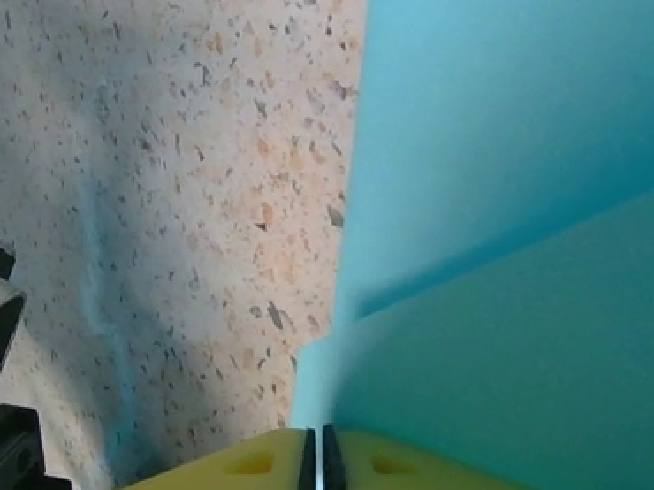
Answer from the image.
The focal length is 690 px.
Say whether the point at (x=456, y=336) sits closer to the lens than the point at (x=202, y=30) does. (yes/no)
Yes

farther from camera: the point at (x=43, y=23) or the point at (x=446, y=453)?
The point at (x=43, y=23)

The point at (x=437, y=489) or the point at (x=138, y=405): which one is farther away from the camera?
The point at (x=138, y=405)

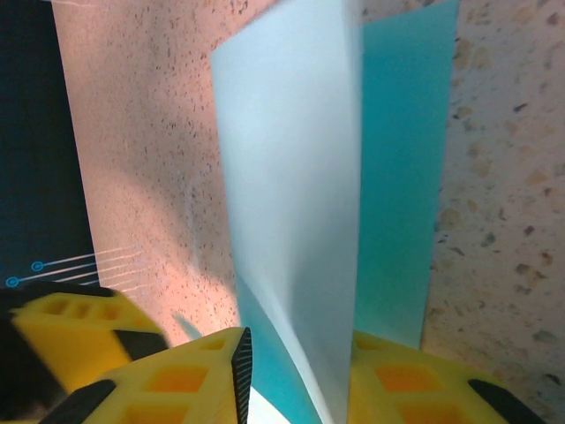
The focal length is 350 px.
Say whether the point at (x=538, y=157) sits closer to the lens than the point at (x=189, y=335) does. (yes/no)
Yes

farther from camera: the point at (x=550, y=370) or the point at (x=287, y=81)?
The point at (x=287, y=81)

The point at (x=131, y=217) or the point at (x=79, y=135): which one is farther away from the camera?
The point at (x=79, y=135)

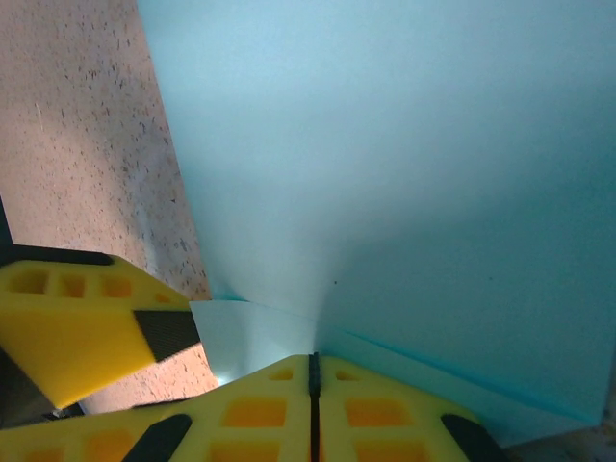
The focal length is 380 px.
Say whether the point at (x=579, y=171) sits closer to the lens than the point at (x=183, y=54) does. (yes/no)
Yes

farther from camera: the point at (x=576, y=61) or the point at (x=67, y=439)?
The point at (x=67, y=439)

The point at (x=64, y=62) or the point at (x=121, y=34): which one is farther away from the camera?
The point at (x=64, y=62)

